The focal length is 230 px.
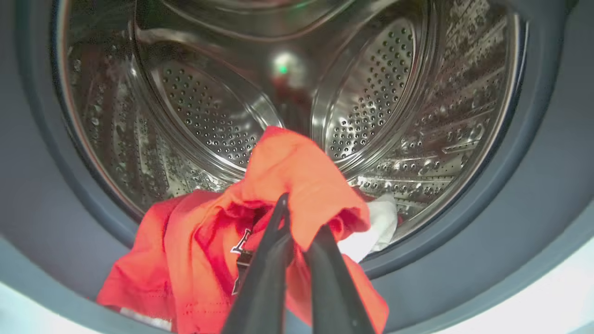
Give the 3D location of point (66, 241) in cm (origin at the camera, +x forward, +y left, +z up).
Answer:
(13.3, 14.4, -4.9)

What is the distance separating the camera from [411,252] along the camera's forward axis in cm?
21.8

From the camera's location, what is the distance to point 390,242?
238mm

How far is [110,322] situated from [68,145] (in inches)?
4.75

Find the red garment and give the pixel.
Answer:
(297, 167)

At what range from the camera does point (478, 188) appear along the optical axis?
0.169 m

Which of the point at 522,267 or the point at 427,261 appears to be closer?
the point at 522,267

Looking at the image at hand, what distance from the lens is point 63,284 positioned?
125mm

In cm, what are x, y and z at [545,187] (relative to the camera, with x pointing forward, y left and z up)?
(12.0, -14.0, -1.4)

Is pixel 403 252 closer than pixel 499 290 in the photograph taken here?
No

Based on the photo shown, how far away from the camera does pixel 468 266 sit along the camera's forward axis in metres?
0.165

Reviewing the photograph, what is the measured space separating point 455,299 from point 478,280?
0.080 feet

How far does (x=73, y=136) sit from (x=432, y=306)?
29.4 cm

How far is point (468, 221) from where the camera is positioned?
0.174m

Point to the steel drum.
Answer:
(204, 111)

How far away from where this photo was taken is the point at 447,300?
0.170 metres

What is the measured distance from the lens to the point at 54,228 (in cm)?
12.7

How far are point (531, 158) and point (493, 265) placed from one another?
75mm

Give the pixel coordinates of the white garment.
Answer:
[380,222]
